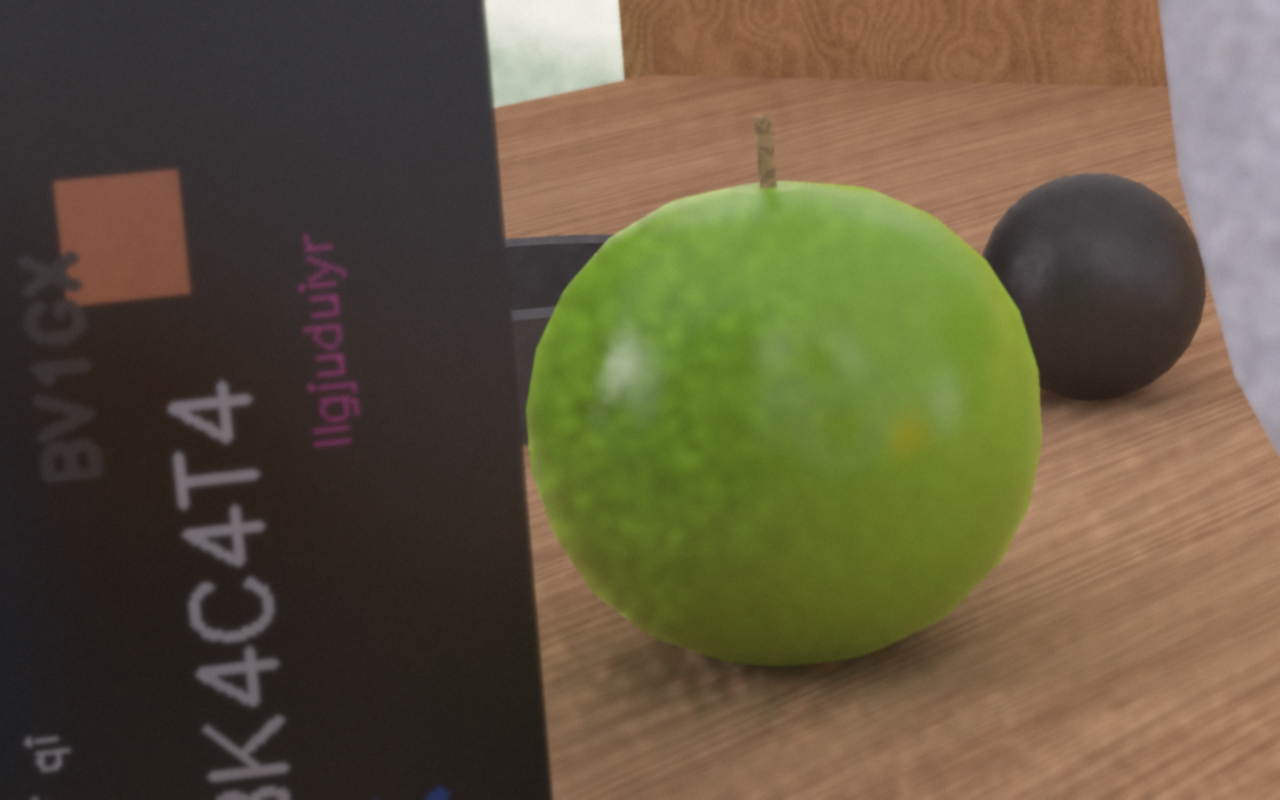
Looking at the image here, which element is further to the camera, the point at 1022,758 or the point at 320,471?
the point at 1022,758

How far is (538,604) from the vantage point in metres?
0.54

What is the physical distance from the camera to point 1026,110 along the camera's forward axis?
1060 millimetres

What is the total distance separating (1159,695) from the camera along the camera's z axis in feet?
1.53

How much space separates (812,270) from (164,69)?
6.31 inches

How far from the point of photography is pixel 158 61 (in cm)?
32.1

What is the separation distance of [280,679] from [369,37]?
0.06 meters

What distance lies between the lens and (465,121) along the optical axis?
32.8cm

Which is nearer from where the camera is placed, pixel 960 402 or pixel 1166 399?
pixel 960 402

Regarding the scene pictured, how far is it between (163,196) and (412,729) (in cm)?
5.8

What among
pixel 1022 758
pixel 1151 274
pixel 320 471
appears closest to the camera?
pixel 320 471

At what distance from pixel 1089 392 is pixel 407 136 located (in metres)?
0.33

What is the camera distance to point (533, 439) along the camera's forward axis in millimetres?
488

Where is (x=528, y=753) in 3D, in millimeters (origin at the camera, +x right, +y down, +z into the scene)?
(-11, 35, 341)

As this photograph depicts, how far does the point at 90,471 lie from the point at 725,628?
163 millimetres

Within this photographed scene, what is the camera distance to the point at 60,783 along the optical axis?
33.3 centimetres

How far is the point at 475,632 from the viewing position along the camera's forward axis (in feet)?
1.11

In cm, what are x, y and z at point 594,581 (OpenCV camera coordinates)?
(-0.6, 2.6, 48.7)

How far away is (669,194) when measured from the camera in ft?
3.10

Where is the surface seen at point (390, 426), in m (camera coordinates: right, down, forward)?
(-0.024, 0.003, 0.332)

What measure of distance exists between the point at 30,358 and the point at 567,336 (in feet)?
0.53

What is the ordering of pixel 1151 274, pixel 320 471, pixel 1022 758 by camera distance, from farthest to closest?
pixel 1151 274 → pixel 1022 758 → pixel 320 471

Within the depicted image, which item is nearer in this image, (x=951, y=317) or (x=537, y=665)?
(x=537, y=665)
